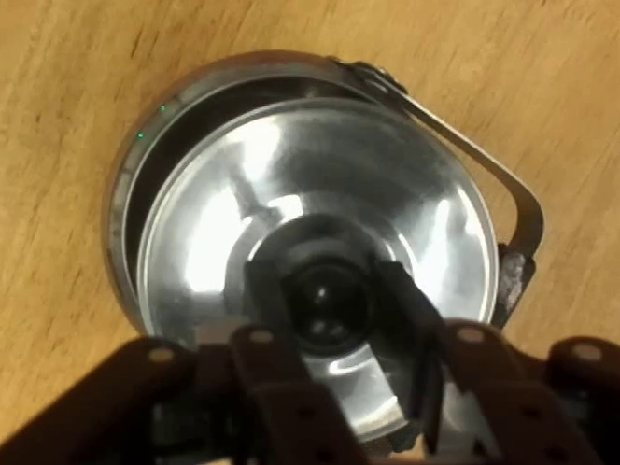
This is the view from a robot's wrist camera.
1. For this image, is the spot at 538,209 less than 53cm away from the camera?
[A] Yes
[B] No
[A]
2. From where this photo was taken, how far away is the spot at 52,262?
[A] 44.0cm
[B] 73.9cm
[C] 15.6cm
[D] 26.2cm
[D]
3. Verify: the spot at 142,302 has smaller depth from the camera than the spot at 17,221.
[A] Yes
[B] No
[A]
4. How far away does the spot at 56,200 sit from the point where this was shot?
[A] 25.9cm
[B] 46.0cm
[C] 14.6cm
[A]
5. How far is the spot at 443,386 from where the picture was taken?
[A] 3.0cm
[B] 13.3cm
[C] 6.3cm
[B]
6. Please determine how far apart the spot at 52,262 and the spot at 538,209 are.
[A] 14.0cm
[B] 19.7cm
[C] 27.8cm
[B]
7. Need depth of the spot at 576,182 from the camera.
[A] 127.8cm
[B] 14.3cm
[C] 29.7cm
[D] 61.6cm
[C]
